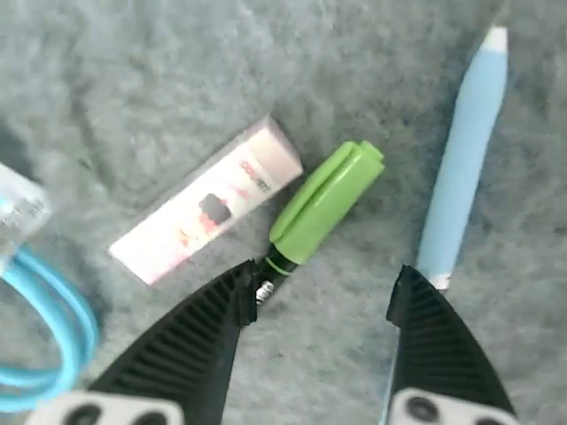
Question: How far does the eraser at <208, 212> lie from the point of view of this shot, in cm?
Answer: 11.7

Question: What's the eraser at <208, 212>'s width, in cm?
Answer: 1.7

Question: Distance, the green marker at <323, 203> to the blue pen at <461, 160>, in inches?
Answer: 1.6

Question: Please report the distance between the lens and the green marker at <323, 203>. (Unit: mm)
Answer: 116

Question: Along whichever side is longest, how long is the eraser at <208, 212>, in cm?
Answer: 6.4

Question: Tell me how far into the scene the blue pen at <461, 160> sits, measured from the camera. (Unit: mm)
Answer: 114

